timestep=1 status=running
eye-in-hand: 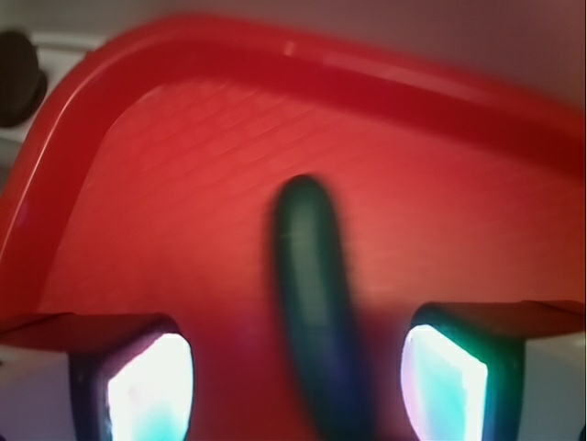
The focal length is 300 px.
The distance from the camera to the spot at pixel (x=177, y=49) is 0.115 m.
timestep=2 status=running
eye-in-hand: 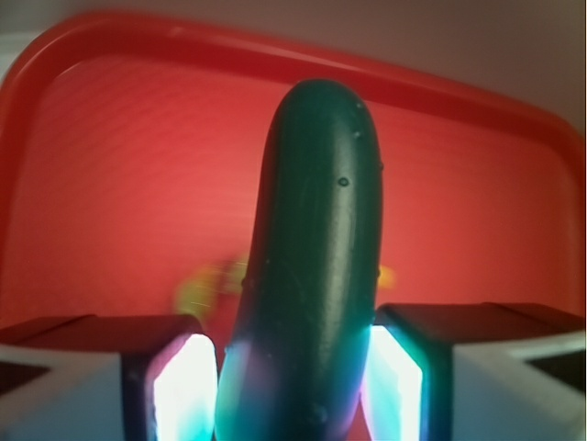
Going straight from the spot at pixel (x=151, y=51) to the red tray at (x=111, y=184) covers 0.080 m.
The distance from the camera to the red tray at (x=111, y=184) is 0.159 m.
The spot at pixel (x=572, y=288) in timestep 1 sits 0.101 m from the camera.
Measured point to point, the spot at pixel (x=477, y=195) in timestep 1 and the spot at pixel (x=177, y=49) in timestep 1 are 0.127 m apart.
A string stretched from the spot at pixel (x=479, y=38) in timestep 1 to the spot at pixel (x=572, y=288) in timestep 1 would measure 0.103 m.
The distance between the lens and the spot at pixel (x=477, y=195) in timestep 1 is 0.109 m.
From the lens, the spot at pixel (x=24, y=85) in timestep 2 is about 0.150 m away.
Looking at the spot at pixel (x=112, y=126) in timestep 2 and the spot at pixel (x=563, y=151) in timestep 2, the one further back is the spot at pixel (x=563, y=151) in timestep 2.
